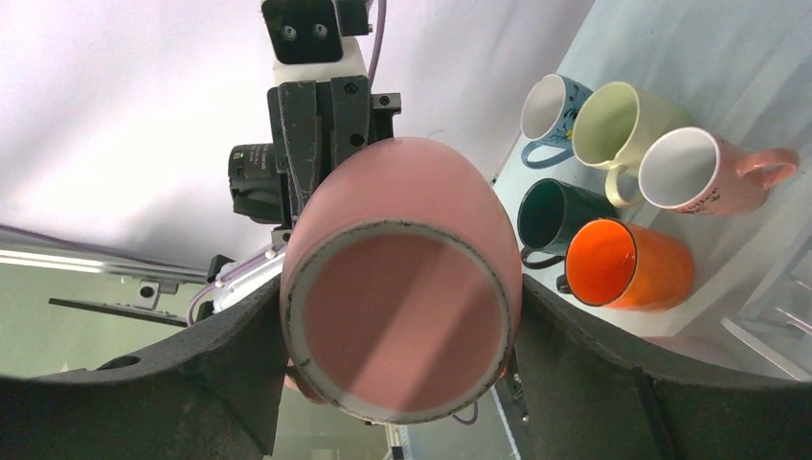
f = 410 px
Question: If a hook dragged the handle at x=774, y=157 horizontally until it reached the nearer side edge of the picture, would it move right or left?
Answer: right

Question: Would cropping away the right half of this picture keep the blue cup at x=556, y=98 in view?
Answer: no

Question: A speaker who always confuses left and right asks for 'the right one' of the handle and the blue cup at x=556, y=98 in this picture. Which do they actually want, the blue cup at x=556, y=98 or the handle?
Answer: the blue cup

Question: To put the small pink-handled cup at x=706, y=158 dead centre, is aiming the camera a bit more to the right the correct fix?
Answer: yes

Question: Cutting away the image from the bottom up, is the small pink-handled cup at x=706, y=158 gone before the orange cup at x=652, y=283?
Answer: no

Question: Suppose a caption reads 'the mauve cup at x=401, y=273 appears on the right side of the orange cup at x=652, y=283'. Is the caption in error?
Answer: yes

